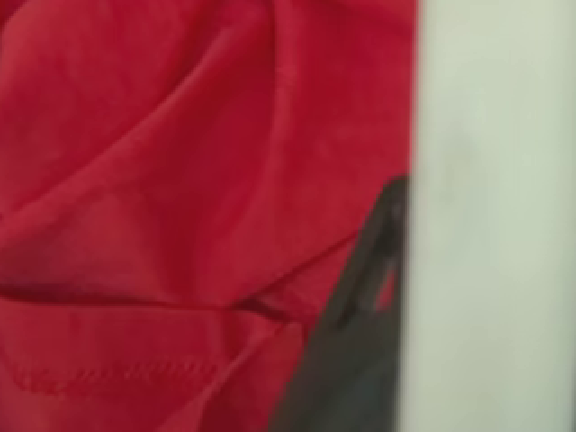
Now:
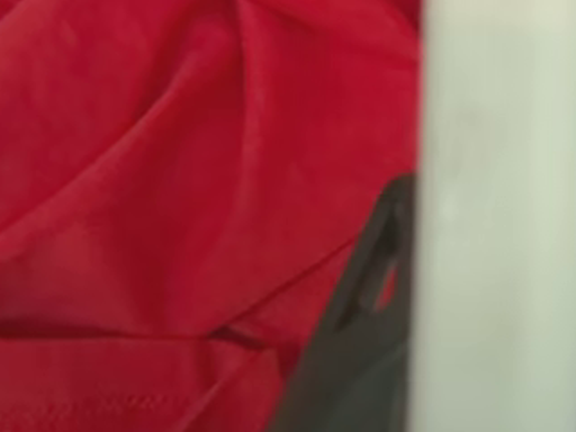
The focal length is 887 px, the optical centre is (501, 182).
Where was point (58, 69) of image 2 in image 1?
moved
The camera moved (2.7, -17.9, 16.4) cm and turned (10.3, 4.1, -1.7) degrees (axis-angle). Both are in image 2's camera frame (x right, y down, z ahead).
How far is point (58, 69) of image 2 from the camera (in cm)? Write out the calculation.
Match in image 1: it moved, so can't triangulate
Estimated depth: about 15.8 cm
